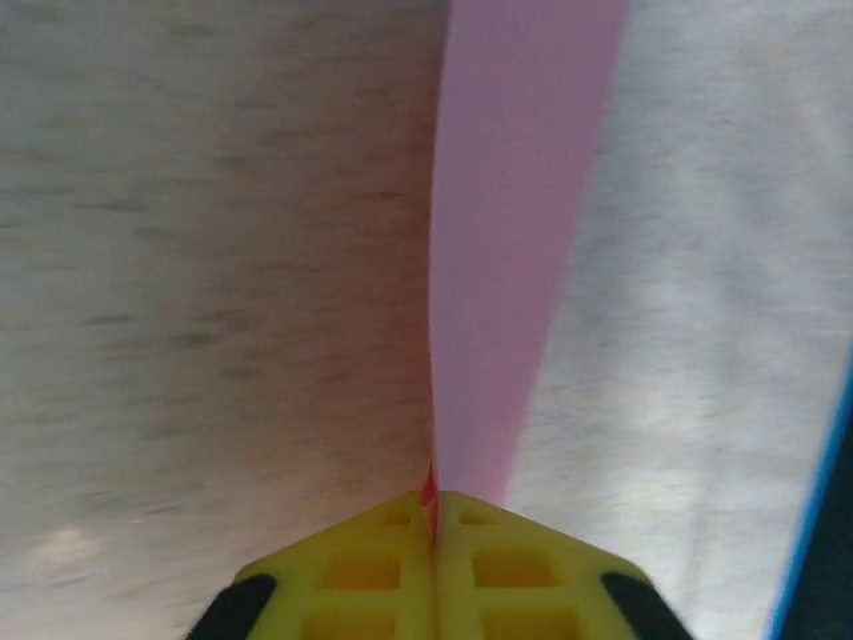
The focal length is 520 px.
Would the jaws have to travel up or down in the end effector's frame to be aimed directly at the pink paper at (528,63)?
up
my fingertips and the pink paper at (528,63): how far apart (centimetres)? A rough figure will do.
12 centimetres
